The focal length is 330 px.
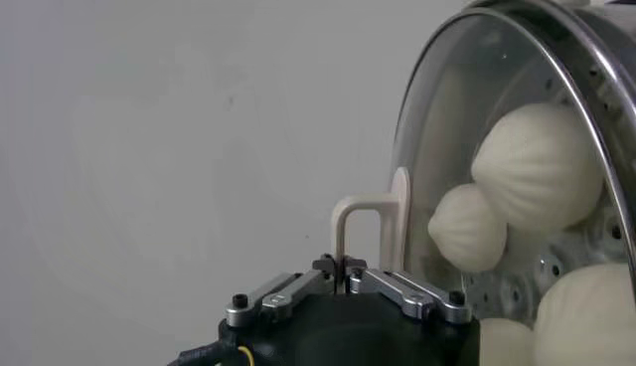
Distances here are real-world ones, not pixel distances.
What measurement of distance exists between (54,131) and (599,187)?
71.8 centimetres

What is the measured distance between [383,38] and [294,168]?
0.26m

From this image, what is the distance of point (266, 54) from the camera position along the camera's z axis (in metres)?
0.54

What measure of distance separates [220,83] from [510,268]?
0.49 metres

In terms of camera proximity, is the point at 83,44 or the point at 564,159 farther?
the point at 83,44

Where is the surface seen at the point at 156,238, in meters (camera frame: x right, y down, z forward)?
(-0.284, 0.090, 0.560)

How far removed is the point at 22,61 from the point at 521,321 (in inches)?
30.79

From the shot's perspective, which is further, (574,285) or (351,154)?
(351,154)

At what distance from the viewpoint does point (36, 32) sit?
1.774 feet

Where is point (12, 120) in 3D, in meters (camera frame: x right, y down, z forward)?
(-0.527, -0.111, 0.552)

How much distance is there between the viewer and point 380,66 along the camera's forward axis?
54.0cm

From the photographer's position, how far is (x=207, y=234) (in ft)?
1.83

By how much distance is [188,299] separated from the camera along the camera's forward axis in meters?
0.57

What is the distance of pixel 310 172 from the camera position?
0.55 meters

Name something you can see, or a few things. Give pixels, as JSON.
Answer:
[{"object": "clear glass cover", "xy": [447, 129]}]

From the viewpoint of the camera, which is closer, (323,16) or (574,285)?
(574,285)

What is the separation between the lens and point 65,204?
0.56 metres

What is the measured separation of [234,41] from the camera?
0.54m
